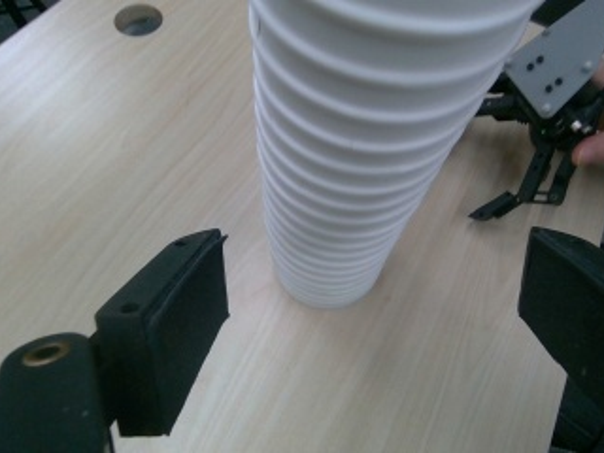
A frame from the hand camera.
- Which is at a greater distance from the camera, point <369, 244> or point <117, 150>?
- Point <117, 150>
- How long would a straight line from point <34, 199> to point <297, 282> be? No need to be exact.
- 238 mm
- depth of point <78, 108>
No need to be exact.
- 395 mm
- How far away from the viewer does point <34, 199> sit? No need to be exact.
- 355 mm
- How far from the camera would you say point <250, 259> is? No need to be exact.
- 337 mm
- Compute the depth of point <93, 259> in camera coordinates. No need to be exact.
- 334 mm
